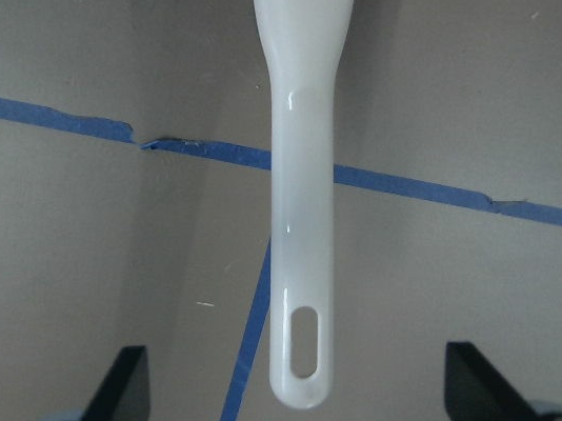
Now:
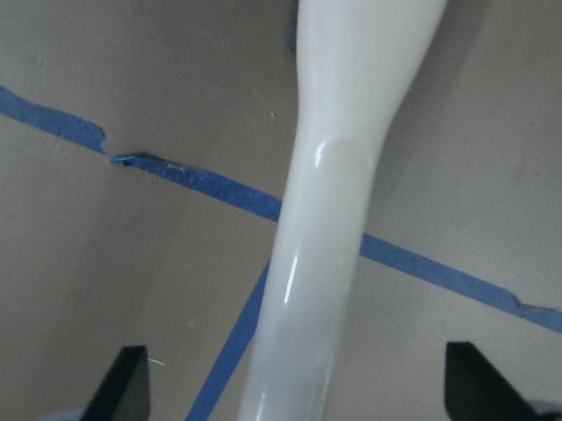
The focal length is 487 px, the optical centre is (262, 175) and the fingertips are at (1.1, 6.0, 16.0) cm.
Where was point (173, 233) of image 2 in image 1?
[199, 196]
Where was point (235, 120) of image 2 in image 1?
[229, 97]
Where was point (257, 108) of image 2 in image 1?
[244, 84]
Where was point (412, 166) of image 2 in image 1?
[376, 105]
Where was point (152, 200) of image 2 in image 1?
[178, 173]
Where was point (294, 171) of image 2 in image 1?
[277, 122]
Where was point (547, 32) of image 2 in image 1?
out of view
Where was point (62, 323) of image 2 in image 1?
[127, 286]
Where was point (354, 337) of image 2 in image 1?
[361, 255]
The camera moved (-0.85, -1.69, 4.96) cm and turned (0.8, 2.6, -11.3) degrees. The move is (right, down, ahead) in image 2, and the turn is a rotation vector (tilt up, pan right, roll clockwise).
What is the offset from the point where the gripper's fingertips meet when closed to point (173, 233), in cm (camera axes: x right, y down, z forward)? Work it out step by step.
Match in image 1: (199, 196)
Lens distortion: small
Corrected for the turn = (199, 196) rotated by (-0.8, -2.6, 11.3) degrees = (173, 188)
Disparity in y = 188 − 233 = -45 px
Pixels from centre = 188 − 175 = 13 px
Depth = (focal length × move down − pixels from centre × move ahead) ÷ disparity = (487 × (-1.69) − 13 × 4.96) ÷ (-45) = (-823.03 − 64.48) ÷ (-45) = -887.51 ÷ (-45) = 19.7 cm
Right of the camera = (x − centre x) × depth ÷ focal length = (173 − 262) × 19.7 ÷ 487 = -3.6 cm
Down from the camera = (y − centre y) × depth ÷ focal length = (233 − 175) × 19.7 ÷ 487 = 2.3 cm
Offset = (right, down, depth) − fingertips = (-3.6, 2.3, 19.7) − (1.1, 6.0, 16.0) = (-4.7, -3.7, 3.7) cm
Is that point where the fingertips would close? no
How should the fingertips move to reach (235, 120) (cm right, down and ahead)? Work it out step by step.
Match in image 1: (229, 97)
Lens distortion: small
Corrected for the turn = (229, 97) rotated by (-0.8, -2.6, 11.3) degrees = (222, 97)
Disparity in y = 97 − 120 = -23 px
Pixels from centre = 97 − 175 = -78 px
Depth = (focal length × move down − pixels from centre × move ahead) ÷ disparity = (487 × (-1.69) − (-78) × 4.96) ÷ (-23) = (-823.03 − (-386.88)) ÷ (-23) = -436.15 ÷ (-23) = 19.0 cm
Right of the camera = (x − centre x) × depth ÷ focal length = (235 − 262) × 19.0 ÷ 487 = -1.1 cm
Down from the camera = (y − centre y) × depth ÷ focal length = (120 − 175) × 19.0 ÷ 487 = -2.1 cm
Offset = (right, down, depth) − fingertips = (-1.1, -2.1, 19.0) − (1.1, 6.0, 16.0) = (-2.2, -8.1, 3.0) cm
Is that point where the fingertips would close? no
